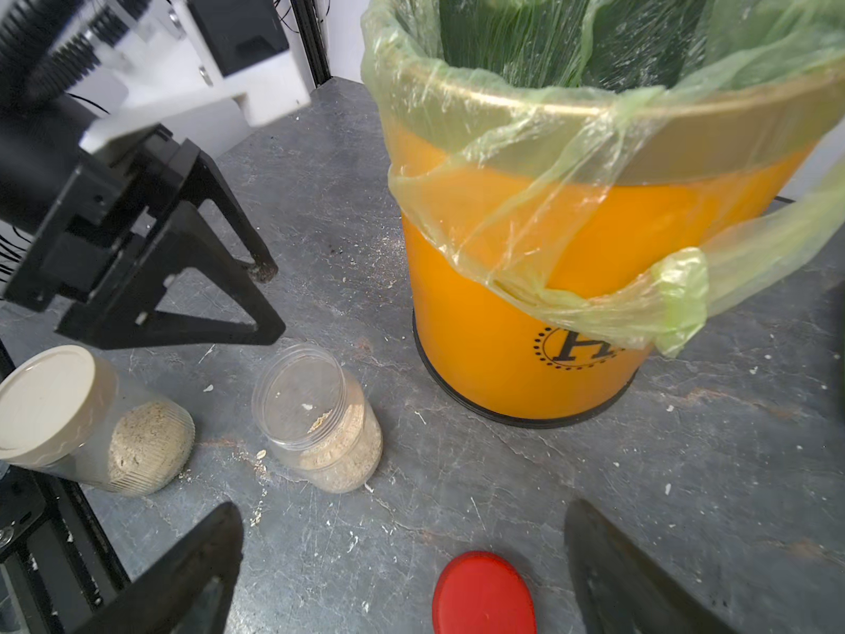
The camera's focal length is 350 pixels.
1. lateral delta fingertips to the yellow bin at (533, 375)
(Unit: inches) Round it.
right 4
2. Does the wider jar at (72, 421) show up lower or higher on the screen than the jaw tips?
higher
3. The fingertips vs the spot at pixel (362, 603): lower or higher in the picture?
higher
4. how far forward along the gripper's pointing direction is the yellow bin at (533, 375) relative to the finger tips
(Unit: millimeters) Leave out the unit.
146
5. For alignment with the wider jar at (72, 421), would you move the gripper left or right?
left
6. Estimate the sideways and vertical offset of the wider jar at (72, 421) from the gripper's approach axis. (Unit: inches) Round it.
left 9 / down 3
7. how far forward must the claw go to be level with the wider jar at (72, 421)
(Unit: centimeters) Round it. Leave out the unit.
12
